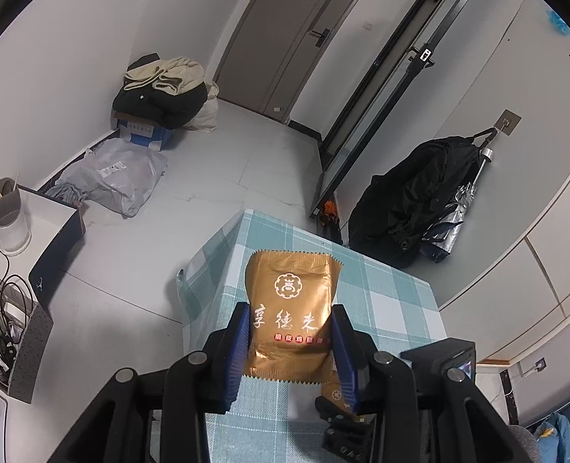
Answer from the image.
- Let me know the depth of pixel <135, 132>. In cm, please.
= 99.6
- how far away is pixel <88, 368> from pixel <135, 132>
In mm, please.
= 1045
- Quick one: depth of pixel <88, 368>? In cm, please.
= 38.9
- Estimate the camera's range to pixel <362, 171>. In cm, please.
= 116.0
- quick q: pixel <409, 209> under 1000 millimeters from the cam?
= Yep.
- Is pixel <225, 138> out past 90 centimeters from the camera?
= Yep.
